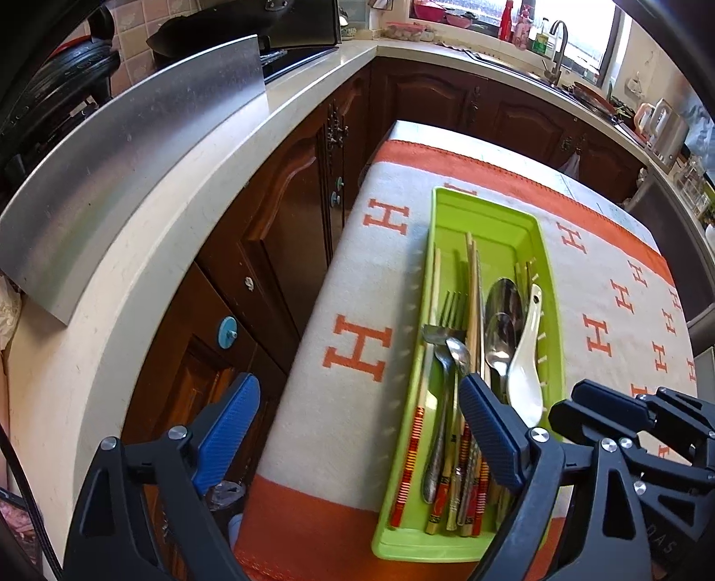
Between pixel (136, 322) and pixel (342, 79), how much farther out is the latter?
Estimated 25.1 centimeters.
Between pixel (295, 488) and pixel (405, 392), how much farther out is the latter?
Estimated 3.9 centimeters.
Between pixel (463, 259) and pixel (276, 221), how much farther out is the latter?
Estimated 10.6 centimeters.
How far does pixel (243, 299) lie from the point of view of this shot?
Around 31.7 centimeters.
